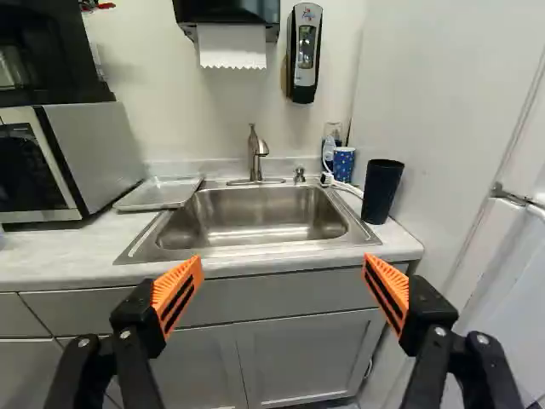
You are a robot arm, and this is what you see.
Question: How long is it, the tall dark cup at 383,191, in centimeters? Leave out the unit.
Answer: 18.3

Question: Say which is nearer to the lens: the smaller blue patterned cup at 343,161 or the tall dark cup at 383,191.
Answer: tall dark cup

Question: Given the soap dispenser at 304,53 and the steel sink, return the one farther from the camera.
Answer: steel sink

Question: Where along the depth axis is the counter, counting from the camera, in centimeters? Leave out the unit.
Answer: 47.6

